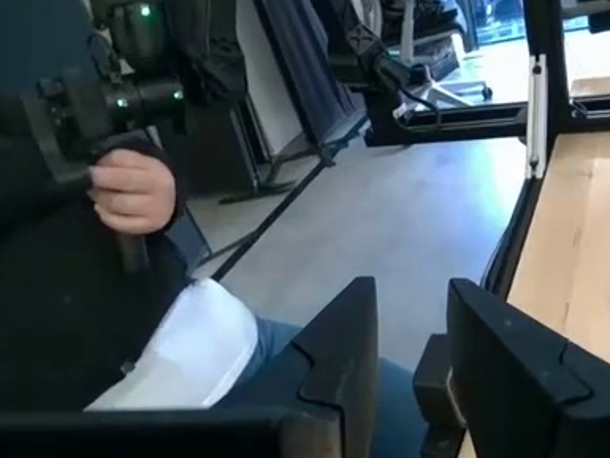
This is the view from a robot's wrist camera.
Along the camera's viewing axis, the person at x=29, y=303 is 50.5cm out.
The distance from the camera to the surface at x=382, y=11 comes out to 249.8cm.
The surface at x=485, y=416 is at a depth of 7.9cm.
The surface at x=34, y=0 is at a depth of 183.0cm.
